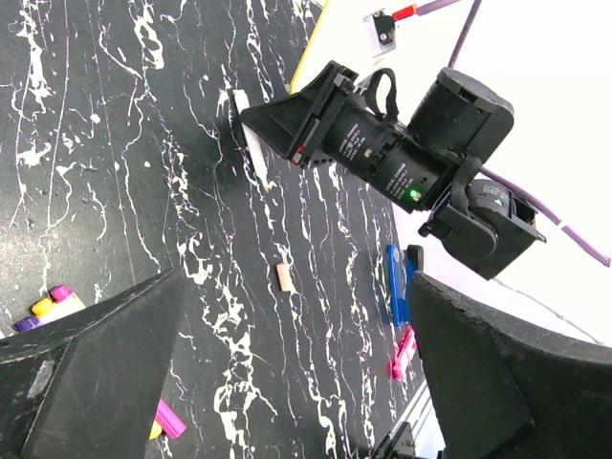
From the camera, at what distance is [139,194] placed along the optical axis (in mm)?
289

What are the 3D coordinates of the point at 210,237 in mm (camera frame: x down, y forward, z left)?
(5, 345, 81)

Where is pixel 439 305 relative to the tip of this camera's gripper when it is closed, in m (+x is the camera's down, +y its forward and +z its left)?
(0.004, -0.034, -0.045)

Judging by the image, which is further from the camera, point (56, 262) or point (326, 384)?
point (326, 384)

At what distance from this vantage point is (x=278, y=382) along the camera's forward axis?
1.286 feet

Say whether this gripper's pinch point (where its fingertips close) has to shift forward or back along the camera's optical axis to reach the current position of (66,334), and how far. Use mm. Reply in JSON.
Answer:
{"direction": "back", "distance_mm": 67}

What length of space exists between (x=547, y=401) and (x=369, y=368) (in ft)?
1.781

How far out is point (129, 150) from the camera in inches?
11.36

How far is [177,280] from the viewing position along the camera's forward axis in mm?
142

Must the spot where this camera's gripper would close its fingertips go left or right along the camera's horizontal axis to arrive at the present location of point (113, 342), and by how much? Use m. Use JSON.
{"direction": "left", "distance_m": 0.045}

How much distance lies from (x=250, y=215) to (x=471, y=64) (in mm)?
575

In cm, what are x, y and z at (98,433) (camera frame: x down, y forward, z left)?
(4.7, 8.7, 4.7)

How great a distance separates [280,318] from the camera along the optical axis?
411mm

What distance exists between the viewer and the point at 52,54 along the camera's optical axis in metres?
0.250

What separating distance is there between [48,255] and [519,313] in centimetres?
75.1

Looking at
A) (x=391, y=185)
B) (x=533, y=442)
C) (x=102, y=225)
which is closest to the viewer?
(x=533, y=442)

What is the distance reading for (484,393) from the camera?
87mm

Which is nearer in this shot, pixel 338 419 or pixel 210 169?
pixel 210 169

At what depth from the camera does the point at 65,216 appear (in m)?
0.242

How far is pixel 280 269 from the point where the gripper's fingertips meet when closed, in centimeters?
27.0

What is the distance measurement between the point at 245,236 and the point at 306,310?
0.432 feet

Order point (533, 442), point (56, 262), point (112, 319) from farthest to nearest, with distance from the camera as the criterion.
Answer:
1. point (56, 262)
2. point (112, 319)
3. point (533, 442)

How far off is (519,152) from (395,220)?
25.5cm

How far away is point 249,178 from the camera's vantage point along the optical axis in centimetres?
40.3

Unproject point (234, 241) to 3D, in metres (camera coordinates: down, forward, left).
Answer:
(0.009, 0.370, 0.063)

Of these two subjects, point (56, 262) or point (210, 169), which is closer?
point (56, 262)

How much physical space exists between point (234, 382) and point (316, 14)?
56.8 cm
